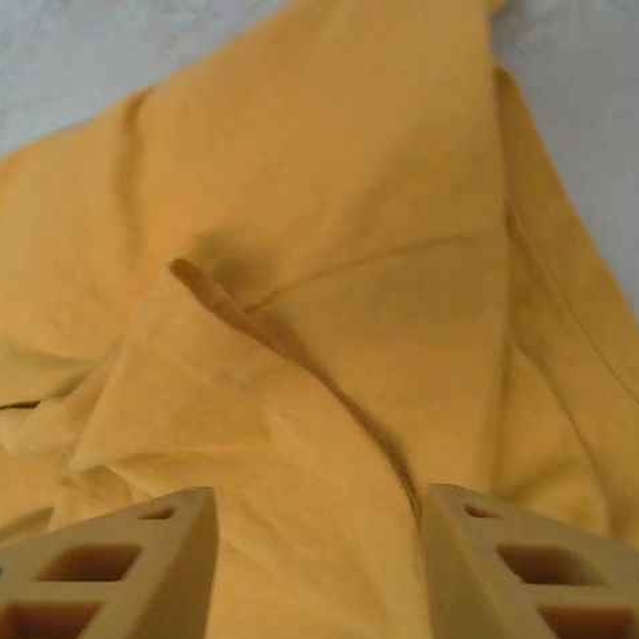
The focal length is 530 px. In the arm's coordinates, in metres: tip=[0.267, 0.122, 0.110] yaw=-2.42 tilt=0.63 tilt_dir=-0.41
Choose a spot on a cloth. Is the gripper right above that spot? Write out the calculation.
Cloth: pixel (294, 202)
Going straight down, the gripper lands at: (399, 446)
Offset right in the picture: about -0.037 m
Offset up in the picture: about 0.086 m
Picture right, in the arm's axes = (cos(yaw), sin(yaw)) = (cos(-2.42), sin(-2.42)) = (-0.751, -0.661)
Picture up, in the arm's axes = (-sin(yaw), cos(yaw)) = (0.661, -0.751)
Move = offset right * picture right + offset up * picture up = -0.037 * (-0.751, -0.661) + 0.086 * (0.661, -0.751) = (0.085, -0.040) m
Goal = tip + move = (0.267, 0.122) + (0.085, -0.040) = (0.352, 0.082) m
Length of the move = sqrt(0.085^2 + (-0.040)^2) = 0.094 m
Lined up (within 0.02 m)? 0.094 >= 0.02, so no
